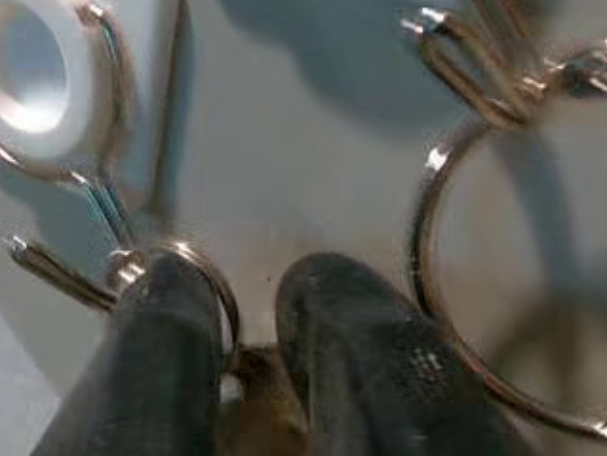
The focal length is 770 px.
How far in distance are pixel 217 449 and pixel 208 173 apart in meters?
0.050

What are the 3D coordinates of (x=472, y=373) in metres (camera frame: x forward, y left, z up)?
(0.087, -0.018, -0.016)

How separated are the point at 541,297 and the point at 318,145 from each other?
0.105ft

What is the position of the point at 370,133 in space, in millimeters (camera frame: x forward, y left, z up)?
(94, -8, 11)

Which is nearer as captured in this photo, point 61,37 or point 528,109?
point 528,109

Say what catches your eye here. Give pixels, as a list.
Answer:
- larger key ring (590, 251)

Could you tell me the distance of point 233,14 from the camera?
9.8 centimetres

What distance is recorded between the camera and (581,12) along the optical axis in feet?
0.258

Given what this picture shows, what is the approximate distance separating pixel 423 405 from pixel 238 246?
45 mm

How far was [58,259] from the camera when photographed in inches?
5.03

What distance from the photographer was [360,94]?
3.66 inches

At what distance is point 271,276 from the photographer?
0.110 metres

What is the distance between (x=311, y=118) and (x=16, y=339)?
91 millimetres

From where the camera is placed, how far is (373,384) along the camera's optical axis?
0.077 m

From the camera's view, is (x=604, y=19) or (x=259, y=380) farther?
(x=259, y=380)

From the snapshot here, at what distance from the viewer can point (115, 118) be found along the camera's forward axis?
0.108 meters

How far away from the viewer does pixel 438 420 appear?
73 mm
